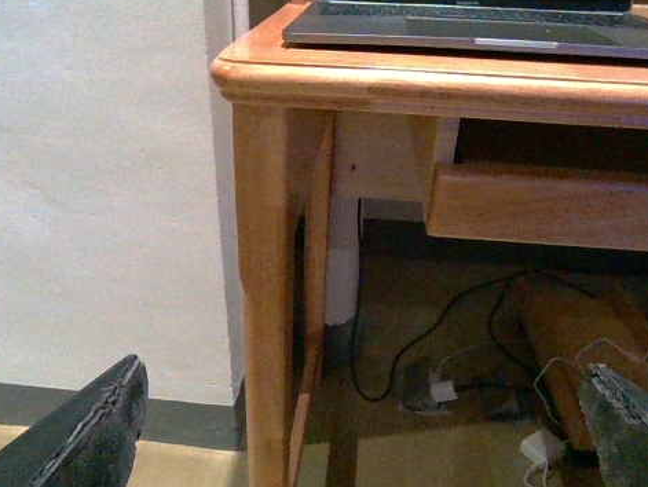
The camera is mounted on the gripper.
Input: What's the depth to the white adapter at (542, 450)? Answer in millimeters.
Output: 975 mm
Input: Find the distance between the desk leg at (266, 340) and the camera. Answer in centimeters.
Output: 44.6 cm
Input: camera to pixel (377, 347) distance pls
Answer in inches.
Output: 48.4 in
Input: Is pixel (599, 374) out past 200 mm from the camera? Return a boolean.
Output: false
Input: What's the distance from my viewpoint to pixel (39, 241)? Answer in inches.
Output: 29.7 in
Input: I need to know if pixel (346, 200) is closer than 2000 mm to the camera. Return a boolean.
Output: true
